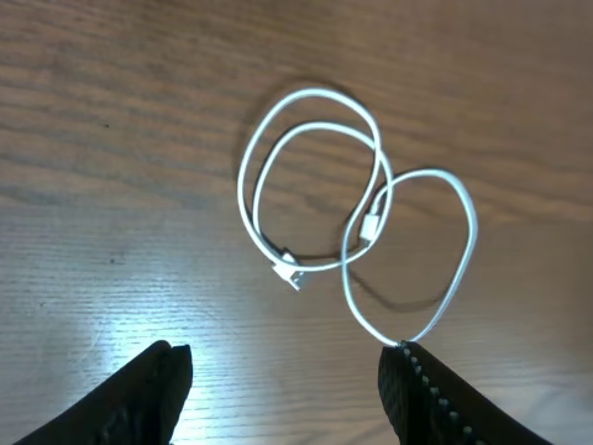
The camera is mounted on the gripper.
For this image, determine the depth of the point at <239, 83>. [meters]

0.237 m

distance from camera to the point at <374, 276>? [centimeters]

30.5 cm

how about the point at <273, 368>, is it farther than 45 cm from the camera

no

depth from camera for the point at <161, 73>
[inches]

8.7 in

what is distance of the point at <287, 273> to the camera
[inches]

10.9 in

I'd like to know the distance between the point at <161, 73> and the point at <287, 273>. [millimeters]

147 mm

